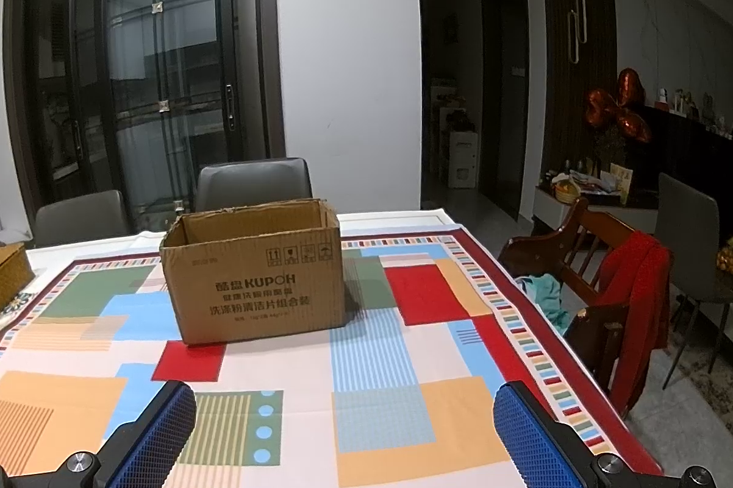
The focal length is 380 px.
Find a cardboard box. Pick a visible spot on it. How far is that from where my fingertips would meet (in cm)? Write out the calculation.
Where the fingertips would meet: pixel (347, 376), depth: about 12.9 cm
Cardboard box: pixel (255, 272), depth: about 46.2 cm
Forward = object depth - fingertip depth = 46.2 - 12.9 = 33.3 cm
Right of the fingertips: about -11.2 cm
Down from the fingertips: about -3.7 cm
Total distance = sqrt(forward^2 + right^2 + down^2) = sqrt(33.3^2 + (-11.2)^2 + (-3.7)^2) = 35.3 cm
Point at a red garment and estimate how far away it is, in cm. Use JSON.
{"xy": [632, 277], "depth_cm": 60.7}
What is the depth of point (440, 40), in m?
3.635
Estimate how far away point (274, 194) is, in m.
1.147
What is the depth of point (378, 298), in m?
0.598
